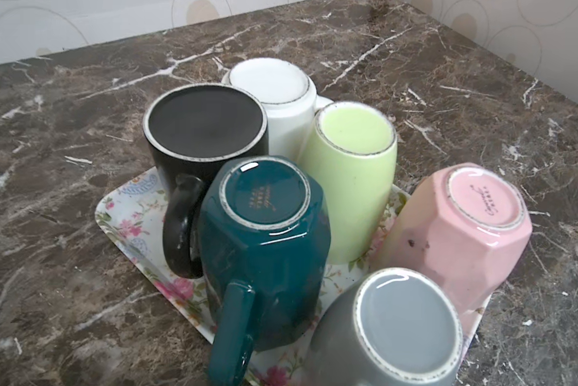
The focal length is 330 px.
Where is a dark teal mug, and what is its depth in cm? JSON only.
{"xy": [264, 224], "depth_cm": 15.7}
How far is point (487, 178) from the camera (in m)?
0.20
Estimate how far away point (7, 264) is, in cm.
24.5
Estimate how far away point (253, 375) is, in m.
0.21
